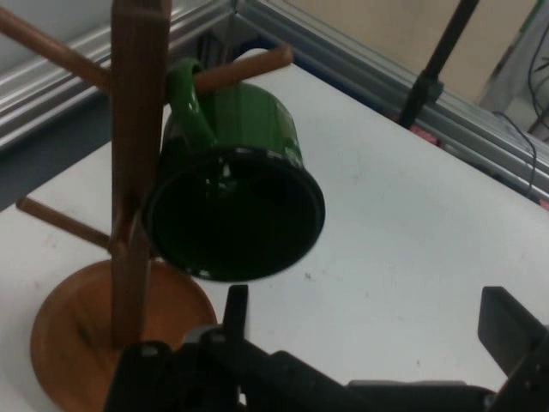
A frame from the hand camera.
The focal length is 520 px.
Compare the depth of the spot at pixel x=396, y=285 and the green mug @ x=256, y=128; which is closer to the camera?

The green mug @ x=256, y=128

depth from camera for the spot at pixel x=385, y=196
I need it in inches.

Approximately 25.2 inches

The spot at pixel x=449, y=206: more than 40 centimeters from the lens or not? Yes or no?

Yes

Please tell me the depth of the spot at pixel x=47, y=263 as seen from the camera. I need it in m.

Approximately 0.479 meters

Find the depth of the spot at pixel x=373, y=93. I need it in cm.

Approximately 96.5 centimeters

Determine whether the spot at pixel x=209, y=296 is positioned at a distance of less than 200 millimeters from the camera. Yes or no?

No

